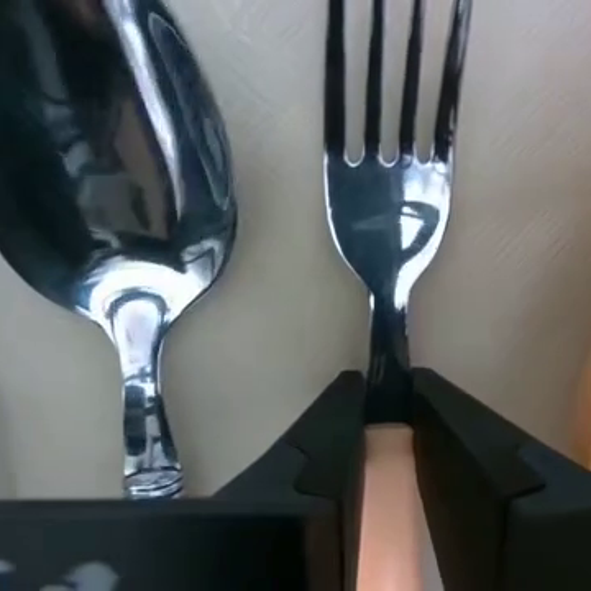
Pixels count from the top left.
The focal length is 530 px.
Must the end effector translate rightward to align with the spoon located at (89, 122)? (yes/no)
No
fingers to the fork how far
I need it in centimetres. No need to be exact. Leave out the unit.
4
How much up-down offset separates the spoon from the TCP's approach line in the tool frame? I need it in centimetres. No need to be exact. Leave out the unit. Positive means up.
5
